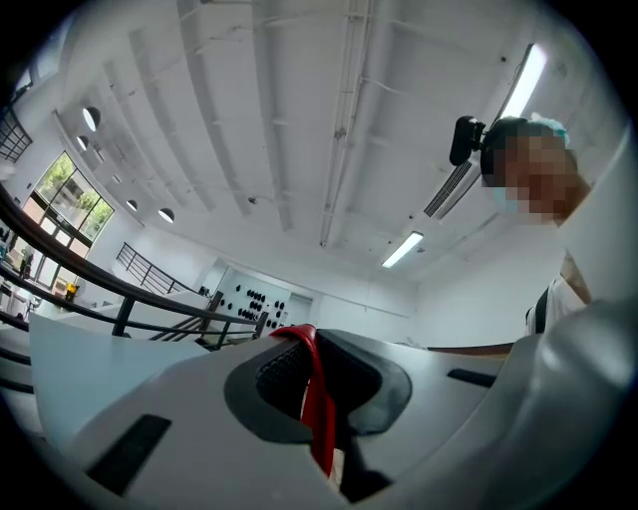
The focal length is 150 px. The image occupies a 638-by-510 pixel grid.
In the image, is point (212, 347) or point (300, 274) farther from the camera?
point (300, 274)

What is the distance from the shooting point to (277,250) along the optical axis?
14.413ft

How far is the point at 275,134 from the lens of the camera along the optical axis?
2.231 m

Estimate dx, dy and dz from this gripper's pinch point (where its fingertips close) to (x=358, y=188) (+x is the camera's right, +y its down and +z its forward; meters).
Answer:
(0.747, -1.299, 2.525)

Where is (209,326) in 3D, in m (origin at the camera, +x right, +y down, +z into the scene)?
(-3.199, 2.115, 3.634)

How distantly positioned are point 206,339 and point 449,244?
20.182 feet

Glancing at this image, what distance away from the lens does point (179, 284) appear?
363.2cm

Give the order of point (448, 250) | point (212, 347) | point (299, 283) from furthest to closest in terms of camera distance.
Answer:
1. point (299, 283)
2. point (448, 250)
3. point (212, 347)

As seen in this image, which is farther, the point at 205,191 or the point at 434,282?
the point at 205,191

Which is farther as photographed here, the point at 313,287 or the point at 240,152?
the point at 313,287

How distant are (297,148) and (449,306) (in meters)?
4.453

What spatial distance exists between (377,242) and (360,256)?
883mm

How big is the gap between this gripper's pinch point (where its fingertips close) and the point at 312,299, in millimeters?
5960

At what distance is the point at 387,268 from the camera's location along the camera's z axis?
4.113 m

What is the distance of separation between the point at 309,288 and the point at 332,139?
3326mm

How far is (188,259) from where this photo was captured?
4170mm

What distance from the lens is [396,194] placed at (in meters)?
2.416

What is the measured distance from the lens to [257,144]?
248.9 centimetres

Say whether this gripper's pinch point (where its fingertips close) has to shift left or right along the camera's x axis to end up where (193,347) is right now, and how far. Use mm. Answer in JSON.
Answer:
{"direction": "left", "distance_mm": 1122}

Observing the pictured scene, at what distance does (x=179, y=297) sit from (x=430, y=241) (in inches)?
208.68

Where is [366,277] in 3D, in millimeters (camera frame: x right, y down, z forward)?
(1370, 642, 4131)

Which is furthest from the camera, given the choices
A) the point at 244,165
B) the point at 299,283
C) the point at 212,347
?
the point at 299,283

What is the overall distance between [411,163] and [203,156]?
15.208ft

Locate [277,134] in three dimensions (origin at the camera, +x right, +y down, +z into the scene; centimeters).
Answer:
(-72.6, -215.9, 222.7)

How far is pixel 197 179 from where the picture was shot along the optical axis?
3728mm

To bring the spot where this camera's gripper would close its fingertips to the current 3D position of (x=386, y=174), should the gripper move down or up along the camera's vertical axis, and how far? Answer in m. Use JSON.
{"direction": "up", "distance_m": 1.388}

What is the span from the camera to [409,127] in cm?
145.8
